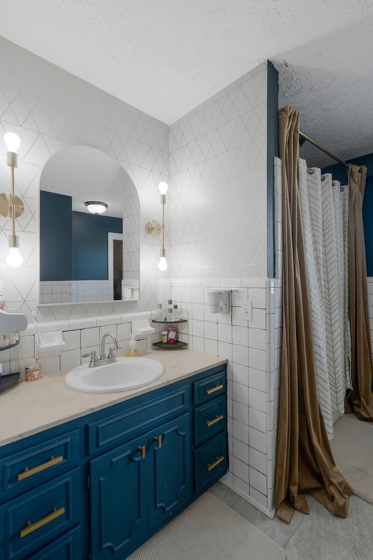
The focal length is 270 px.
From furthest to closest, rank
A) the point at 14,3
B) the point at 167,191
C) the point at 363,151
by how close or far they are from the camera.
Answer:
the point at 363,151
the point at 167,191
the point at 14,3

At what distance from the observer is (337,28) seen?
1346mm

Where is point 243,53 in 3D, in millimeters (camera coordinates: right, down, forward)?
(322, -1270, 1512)

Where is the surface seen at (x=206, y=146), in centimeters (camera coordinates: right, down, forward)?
(14, -95, 192)

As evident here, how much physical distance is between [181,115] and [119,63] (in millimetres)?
627

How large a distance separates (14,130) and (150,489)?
1962 millimetres

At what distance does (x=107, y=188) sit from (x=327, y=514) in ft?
7.70

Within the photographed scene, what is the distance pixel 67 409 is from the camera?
1.08m

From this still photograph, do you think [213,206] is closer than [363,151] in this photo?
Yes

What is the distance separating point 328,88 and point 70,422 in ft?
7.88

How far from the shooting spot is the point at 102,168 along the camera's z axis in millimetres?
1785

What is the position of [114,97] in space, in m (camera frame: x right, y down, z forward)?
(-0.50, -1.27, 1.87)

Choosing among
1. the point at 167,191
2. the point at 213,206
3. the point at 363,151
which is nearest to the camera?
the point at 213,206

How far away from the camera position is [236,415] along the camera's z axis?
5.53ft

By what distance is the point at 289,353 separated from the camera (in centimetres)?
159

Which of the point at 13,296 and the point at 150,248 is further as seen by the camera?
the point at 150,248

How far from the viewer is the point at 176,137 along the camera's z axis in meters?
2.18

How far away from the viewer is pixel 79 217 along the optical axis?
5.48 feet

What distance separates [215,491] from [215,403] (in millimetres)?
564

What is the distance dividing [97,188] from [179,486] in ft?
5.96

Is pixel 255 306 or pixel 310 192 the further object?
pixel 310 192

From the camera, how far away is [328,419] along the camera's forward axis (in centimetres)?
182

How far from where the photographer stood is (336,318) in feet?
7.43
